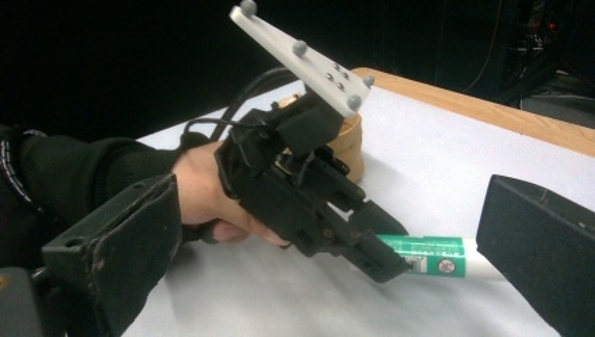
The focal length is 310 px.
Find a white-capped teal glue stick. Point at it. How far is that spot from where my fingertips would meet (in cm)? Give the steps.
Where the fingertips would meet: at (321, 186), depth ≈ 11.2 cm
White-capped teal glue stick: at (438, 256), depth ≈ 18.7 cm
Ahead = object depth - fingertip depth = 18.7 - 11.2 = 7.5 cm
Right of the fingertips ≈ 7.8 cm
Down from the fingertips ≈ 4.8 cm
Total distance = √(ahead² + right² + down²) = √(7.5² + 7.8² + 4.8²) = 11.8 cm
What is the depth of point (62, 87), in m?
0.65
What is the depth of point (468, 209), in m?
0.28
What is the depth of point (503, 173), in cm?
31.8
